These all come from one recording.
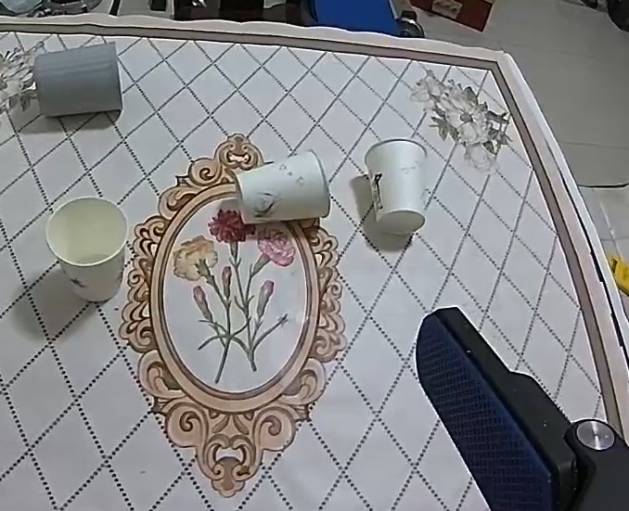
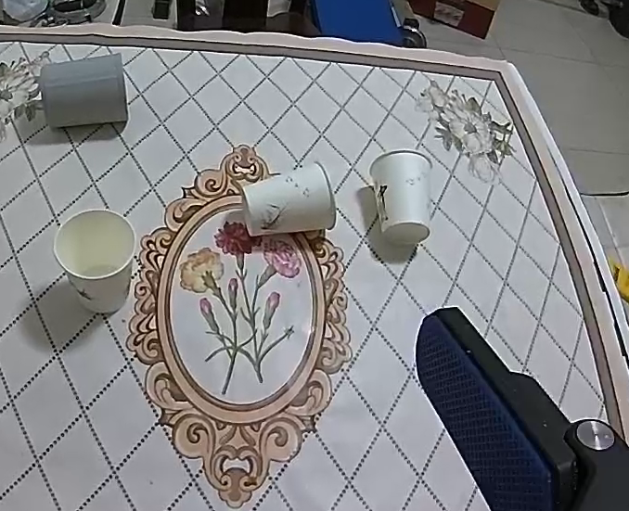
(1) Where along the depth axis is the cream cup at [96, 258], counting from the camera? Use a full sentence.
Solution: The estimated depth of the cream cup at [96, 258] from the camera is 50.1 centimeters.
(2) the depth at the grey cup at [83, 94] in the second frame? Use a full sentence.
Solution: The range from the camera to the grey cup at [83, 94] in the second frame is 61.2 centimeters.
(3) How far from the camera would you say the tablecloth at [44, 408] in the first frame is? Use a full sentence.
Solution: The camera is separated from the tablecloth at [44, 408] in the first frame by 46.4 centimeters.
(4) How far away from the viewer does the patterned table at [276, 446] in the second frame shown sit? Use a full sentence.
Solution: The z-distance from the camera to the patterned table at [276, 446] in the second frame shown is 50.5 centimeters.
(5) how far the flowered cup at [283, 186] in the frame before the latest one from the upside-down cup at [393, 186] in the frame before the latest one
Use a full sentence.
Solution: The distance from the flowered cup at [283, 186] in the frame before the latest one to the upside-down cup at [393, 186] in the frame before the latest one is 12.5 centimeters.
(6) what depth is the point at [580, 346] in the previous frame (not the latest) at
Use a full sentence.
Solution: The point at [580, 346] in the previous frame (not the latest) appears at a camera distance of 62.1 centimeters.
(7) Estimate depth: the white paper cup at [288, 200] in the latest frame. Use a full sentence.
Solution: The depth of the white paper cup at [288, 200] in the latest frame is 59.1 centimeters.
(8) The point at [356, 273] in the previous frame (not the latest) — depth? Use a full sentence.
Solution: The scene depth at the point at [356, 273] in the previous frame (not the latest) is 61.7 centimeters.
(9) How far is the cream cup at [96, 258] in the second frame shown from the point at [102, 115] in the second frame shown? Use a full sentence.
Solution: The distance separating the cream cup at [96, 258] in the second frame shown and the point at [102, 115] in the second frame shown is roughly 23.0 centimeters.
